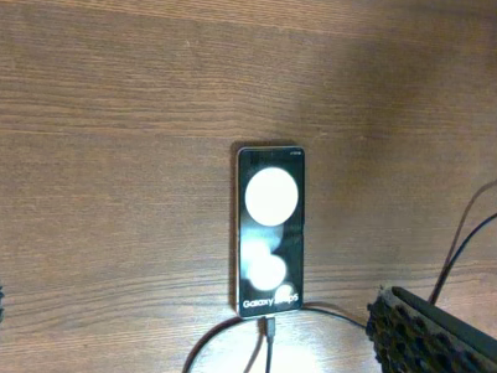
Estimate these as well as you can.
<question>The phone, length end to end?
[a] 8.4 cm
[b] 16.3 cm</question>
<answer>[b]</answer>
